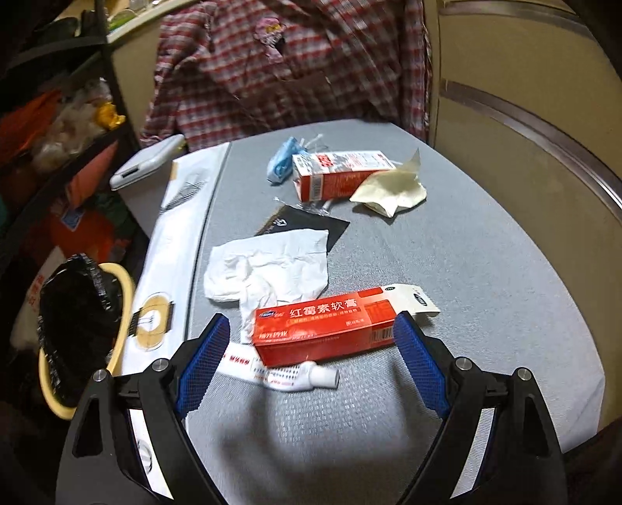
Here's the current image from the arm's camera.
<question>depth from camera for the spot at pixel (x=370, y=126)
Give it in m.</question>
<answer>That's 0.479 m.</answer>
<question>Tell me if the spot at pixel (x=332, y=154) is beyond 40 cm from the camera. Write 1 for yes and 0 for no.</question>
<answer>0</answer>
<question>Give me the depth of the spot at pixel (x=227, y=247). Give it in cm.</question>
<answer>That's 25.2 cm.</answer>
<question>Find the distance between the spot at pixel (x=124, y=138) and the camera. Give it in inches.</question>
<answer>Maybe 21.6 in.</answer>
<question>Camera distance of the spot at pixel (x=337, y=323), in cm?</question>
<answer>I'd say 14.4 cm.</answer>
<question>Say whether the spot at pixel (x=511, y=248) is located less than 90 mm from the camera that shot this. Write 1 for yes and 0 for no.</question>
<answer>0</answer>
